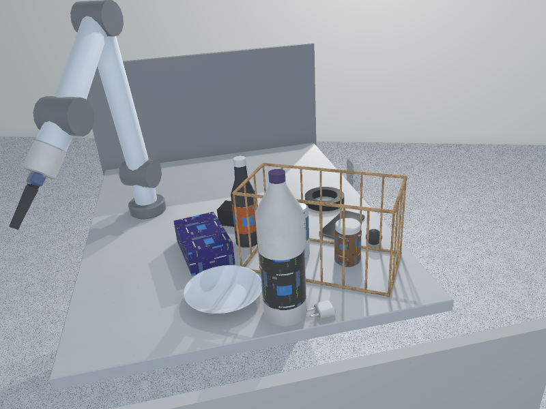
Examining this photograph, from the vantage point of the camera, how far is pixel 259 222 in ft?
2.810

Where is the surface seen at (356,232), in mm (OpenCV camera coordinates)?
(187, 63, 1066)

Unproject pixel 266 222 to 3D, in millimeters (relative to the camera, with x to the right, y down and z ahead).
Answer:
(-11, 32, 841)

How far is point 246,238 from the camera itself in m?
1.196

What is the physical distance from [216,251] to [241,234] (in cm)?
10.5

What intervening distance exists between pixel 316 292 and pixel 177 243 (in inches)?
16.46

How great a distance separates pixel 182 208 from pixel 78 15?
0.582m

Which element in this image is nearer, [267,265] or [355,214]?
[267,265]

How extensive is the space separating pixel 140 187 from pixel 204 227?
0.938 ft

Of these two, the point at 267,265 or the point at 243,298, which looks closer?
the point at 267,265

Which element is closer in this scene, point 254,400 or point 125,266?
point 254,400

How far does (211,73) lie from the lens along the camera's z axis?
5.484 ft

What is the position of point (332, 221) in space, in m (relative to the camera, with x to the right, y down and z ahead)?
(0.161, 0.047, 1.282)

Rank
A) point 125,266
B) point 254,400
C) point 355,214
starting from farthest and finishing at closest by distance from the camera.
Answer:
point 355,214
point 125,266
point 254,400

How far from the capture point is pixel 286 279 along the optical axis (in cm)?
89.0

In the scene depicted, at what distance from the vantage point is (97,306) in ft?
3.384

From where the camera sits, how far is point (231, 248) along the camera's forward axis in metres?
1.121

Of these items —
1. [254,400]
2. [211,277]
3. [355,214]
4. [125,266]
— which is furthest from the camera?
[355,214]

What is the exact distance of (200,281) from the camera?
3.495 feet

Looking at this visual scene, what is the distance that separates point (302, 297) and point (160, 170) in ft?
2.159

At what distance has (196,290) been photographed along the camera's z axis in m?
1.041

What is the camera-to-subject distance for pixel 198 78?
1.671 m

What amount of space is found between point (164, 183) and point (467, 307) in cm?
142.5
